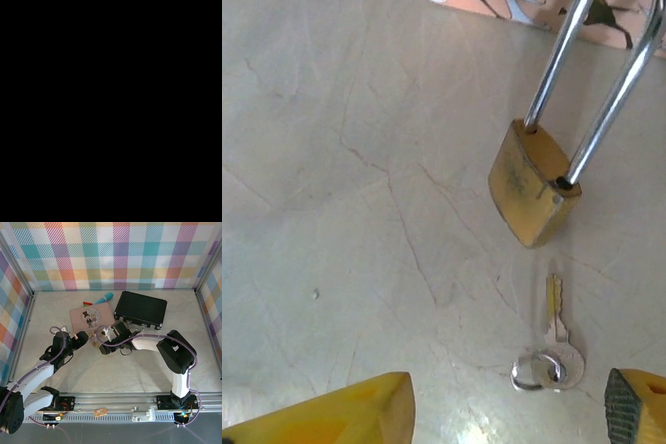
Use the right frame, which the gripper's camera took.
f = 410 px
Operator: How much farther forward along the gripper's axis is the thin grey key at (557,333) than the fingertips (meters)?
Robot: Roughly 0.033 m.
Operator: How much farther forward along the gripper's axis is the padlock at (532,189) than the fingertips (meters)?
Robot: Roughly 0.040 m.
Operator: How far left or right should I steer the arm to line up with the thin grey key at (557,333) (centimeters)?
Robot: 1.4 cm to the right to line up with the thin grey key at (557,333).
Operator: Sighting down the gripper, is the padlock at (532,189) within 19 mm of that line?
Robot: no
